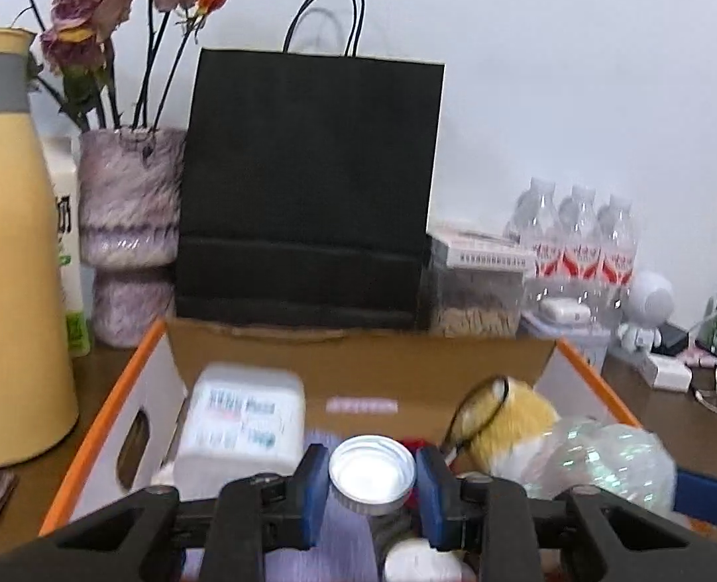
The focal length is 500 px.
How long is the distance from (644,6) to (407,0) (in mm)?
350

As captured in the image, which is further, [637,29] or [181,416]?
[637,29]

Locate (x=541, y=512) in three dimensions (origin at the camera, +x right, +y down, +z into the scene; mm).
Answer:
(37, 44, 87)

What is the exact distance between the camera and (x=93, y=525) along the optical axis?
0.250 feet

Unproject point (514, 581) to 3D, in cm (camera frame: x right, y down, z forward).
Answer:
(2.2, 4.1, 5.9)

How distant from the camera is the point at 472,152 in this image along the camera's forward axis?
0.589 meters

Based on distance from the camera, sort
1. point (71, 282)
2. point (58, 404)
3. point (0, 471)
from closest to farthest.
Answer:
point (0, 471), point (58, 404), point (71, 282)

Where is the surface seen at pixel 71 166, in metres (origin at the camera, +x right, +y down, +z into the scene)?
(-0.291, -0.133, 0.429)

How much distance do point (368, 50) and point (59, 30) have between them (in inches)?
13.86

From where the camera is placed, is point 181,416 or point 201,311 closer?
point 181,416

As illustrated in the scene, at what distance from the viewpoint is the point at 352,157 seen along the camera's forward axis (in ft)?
1.555

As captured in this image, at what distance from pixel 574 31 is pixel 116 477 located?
2.257 feet

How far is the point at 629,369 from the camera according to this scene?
58.9 centimetres

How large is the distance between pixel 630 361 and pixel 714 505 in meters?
0.534

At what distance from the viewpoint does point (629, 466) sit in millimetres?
145

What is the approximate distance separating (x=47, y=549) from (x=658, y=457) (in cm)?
18.5

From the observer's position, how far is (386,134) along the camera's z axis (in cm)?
46.7

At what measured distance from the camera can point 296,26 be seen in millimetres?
531

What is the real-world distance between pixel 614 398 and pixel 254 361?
0.268 meters

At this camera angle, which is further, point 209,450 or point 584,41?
point 584,41

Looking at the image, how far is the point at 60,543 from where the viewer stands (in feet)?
0.223

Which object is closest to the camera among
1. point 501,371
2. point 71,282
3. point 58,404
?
point 58,404

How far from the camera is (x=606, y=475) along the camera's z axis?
14.3 cm
